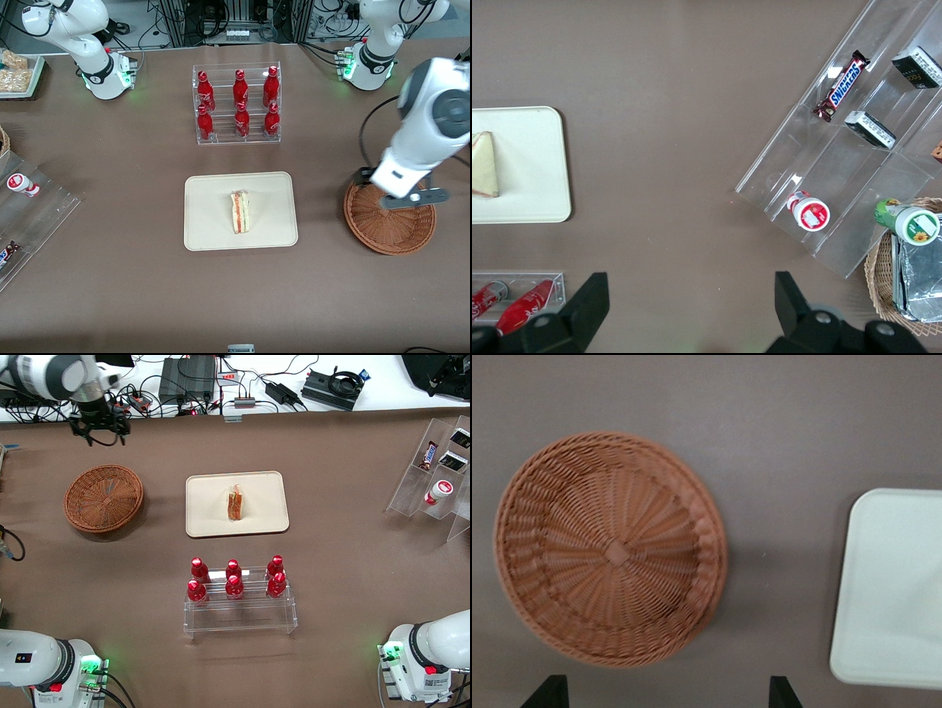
<question>Could you tell me how far to the left or right the tray located at (894, 584) is from the fingers? A rough figure will do.</question>
<answer>Best guess: 0.27 meters to the right.</answer>
<question>I want to know how far the tray located at (894, 584) is from the camera. A rough figure will do.</question>
<answer>Approximately 0.45 meters.</answer>
